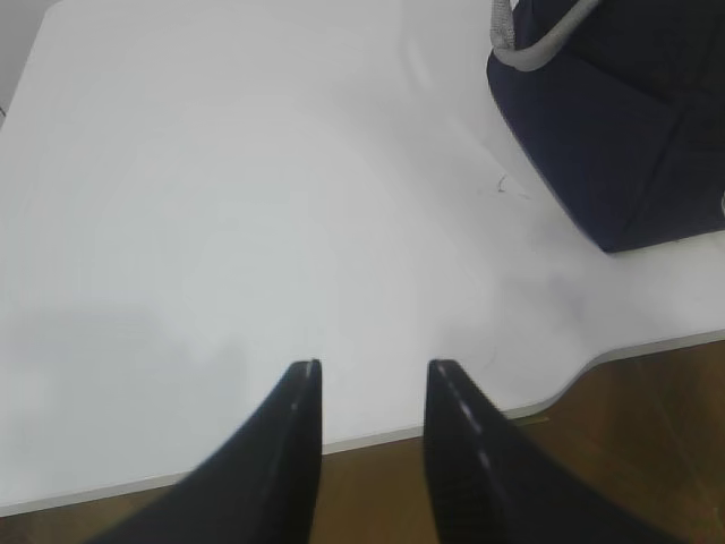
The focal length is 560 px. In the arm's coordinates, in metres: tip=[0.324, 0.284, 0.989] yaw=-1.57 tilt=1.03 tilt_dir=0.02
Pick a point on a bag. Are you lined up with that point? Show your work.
Bag: at (607, 87)
Where the gripper would land if it went straight down: below the picture
Gap right in the picture ~ 0.134 m
Gap up in the picture ~ 0.231 m
Picture right, in the arm's axes = (cos(yaw), sin(yaw)) = (cos(-1.57), sin(-1.57)) = (0.001, -1.000)
Picture up, in the arm's axes = (-sin(yaw), cos(yaw)) = (1.000, 0.001)
Move = gap right * picture right + gap up * picture up = 0.134 * (0.001, -1.000) + 0.231 * (1.000, 0.001) = (0.231, -0.134) m
New position = tip + move = (0.324, 0.284) + (0.231, -0.134) = (0.555, 0.150) m
Length of the move = sqrt(0.231**2 + (-0.134)**2) = 0.267 m
Lined up (within 0.02 m)? 0.267 >= 0.02, so no
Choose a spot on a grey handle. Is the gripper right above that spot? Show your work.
Grey handle: at (529, 59)
Where the gripper would land if it went straight down: below the picture
Gap right in the picture ~ 0.097 m
Gap up in the picture ~ 0.269 m
Picture right, in the arm's axes = (cos(yaw), sin(yaw)) = (cos(-1.57), sin(-1.57)) = (0.001, -1.000)
Picture up, in the arm's axes = (-sin(yaw), cos(yaw)) = (1.000, 0.001)
Move = gap right * picture right + gap up * picture up = 0.097 * (0.001, -1.000) + 0.269 * (1.000, 0.001) = (0.269, -0.097) m
New position = tip + move = (0.324, 0.284) + (0.269, -0.097) = (0.593, 0.187) m
Length of the move = sqrt(0.269**2 + (-0.097)**2) = 0.286 m
Lined up (within 0.02 m)? 0.286 >= 0.02, so no
